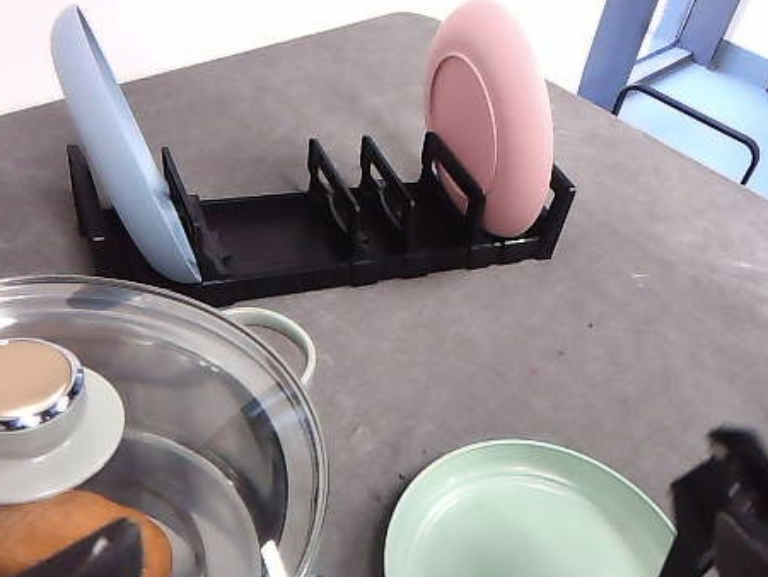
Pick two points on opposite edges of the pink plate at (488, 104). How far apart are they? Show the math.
True size ≈ 18.6 cm
Opposite edges: (489, 0), (489, 231)
Size in the image = 231 − 0 = 231 px
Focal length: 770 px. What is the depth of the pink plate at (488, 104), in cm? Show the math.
Depth = focal length × true size / size in the image = 770 × 18.6 / 231 = 62.0 cm
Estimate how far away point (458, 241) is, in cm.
71.8
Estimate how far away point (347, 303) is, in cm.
64.6
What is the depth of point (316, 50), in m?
0.974
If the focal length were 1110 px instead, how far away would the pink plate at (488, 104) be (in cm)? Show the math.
Depth = focal length × true size / size in the image = 1110 × 18.6 / 231 = 89.4 cm
